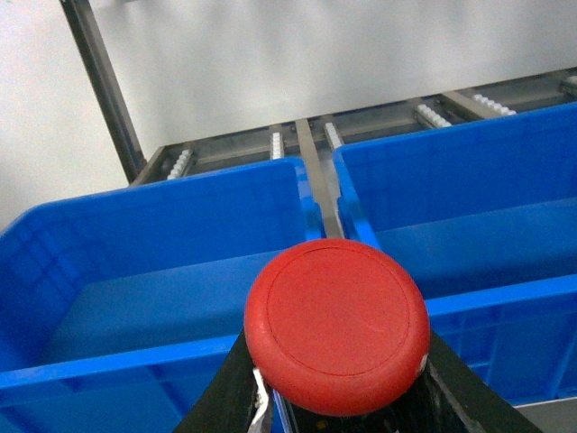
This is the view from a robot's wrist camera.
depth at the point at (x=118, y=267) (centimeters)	60.8
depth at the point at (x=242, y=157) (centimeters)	113.5
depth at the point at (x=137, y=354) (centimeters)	27.2
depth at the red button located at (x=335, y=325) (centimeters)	6.7
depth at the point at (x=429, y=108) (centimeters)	106.4
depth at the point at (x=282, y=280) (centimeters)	7.3
